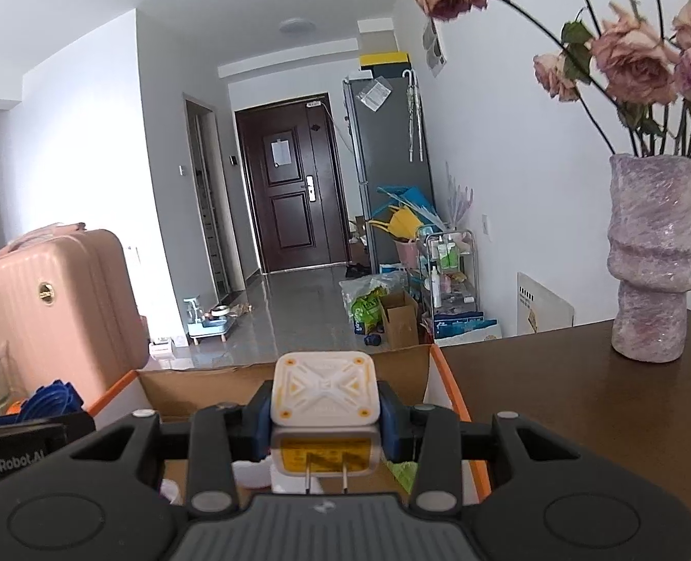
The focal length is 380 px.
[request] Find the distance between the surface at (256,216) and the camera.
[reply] Depth: 471 centimeters.
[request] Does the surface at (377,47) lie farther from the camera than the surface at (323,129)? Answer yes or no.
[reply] No
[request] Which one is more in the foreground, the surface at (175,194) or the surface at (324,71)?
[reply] the surface at (175,194)
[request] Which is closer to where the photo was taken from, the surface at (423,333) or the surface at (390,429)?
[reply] The surface at (390,429), by the look of it.
